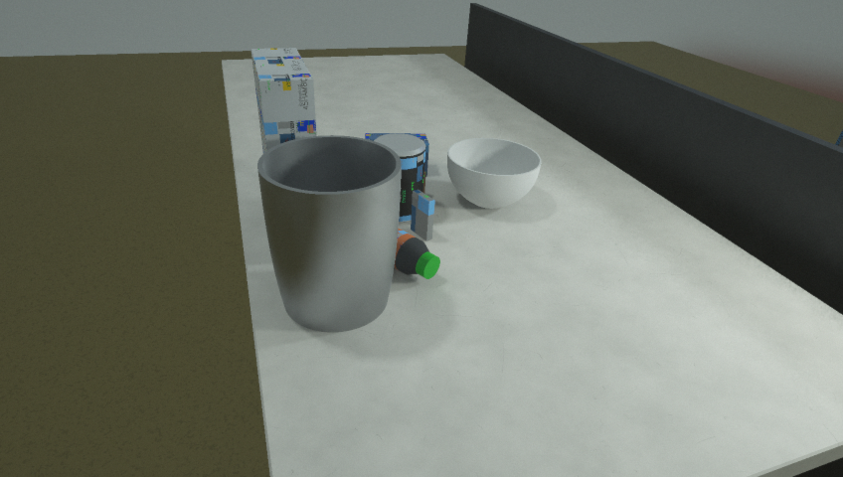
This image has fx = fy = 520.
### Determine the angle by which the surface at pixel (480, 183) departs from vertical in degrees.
6

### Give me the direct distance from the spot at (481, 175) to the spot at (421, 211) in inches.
4.1

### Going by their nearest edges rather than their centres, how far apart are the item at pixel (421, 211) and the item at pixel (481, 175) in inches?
3.0

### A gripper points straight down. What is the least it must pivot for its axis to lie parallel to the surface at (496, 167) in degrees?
31

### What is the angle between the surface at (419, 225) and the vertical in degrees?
0

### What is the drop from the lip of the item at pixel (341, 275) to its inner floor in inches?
6.6

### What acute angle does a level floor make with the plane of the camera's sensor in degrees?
58

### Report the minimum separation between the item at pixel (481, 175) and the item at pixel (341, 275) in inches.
7.5

